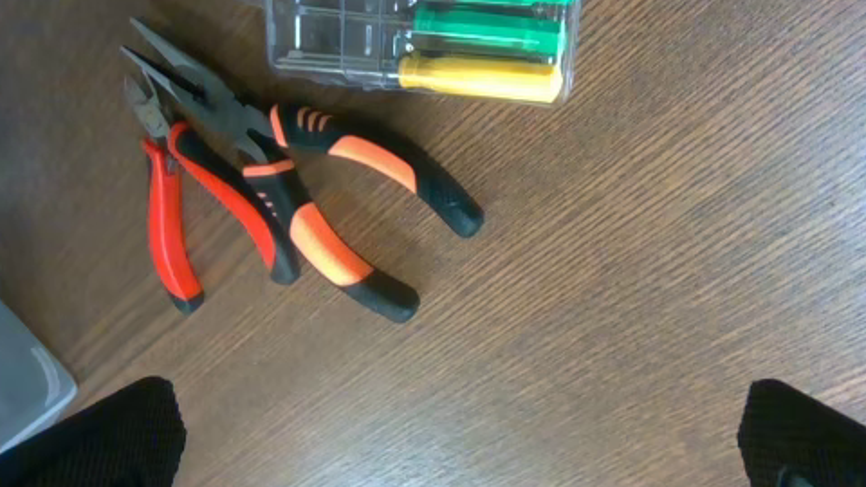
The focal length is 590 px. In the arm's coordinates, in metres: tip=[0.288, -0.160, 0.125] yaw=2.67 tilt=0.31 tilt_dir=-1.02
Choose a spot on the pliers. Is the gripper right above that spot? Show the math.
Pliers: at (276, 130)
Spot straight below the gripper: (554, 195)
Error right in the image ≈ -0.107 m
Error up in the image ≈ 0.022 m
Image right, in the arm's axes = (cos(yaw), sin(yaw)) = (cos(2.67), sin(2.67)) = (-0.891, 0.454)
Image up, in the arm's axes = (-sin(yaw), cos(yaw)) = (-0.454, -0.891)
Move = error right * image right + error up * image up = -0.107 * (-0.891, 0.454) + 0.022 * (-0.454, -0.891) = (0.085, -0.068) m
Goal = tip + move = (0.288, -0.160) + (0.085, -0.068) = (0.373, -0.228) m
Length of the move = sqrt(0.085^2 + (-0.068)^2) = 0.109 m
Lined up (within 0.02 m)? 0.109 >= 0.02, so no
